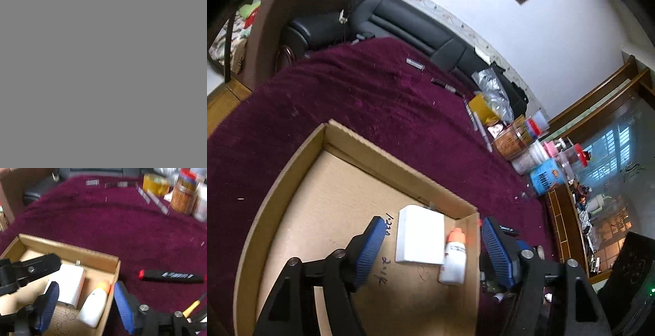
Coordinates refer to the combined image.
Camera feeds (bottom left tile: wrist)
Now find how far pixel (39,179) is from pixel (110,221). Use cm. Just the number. 136.7
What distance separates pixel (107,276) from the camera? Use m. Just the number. 0.190
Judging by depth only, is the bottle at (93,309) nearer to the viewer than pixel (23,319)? no
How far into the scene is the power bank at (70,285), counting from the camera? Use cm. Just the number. 15.6
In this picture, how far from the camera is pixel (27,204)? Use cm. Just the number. 105.7
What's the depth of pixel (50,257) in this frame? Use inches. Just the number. 4.1
